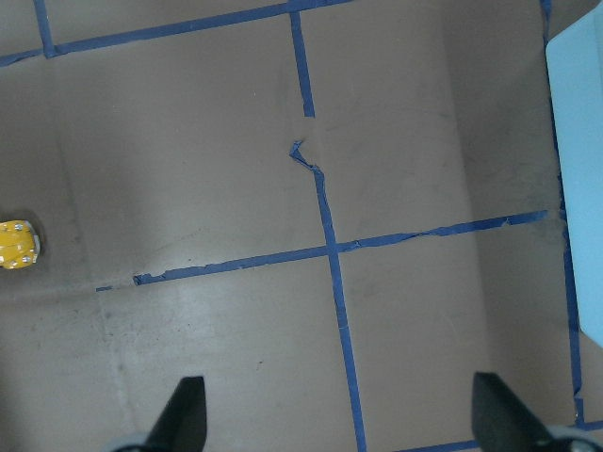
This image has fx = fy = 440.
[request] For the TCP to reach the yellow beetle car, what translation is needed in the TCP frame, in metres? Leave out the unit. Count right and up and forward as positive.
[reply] (-0.299, +0.018, +0.282)
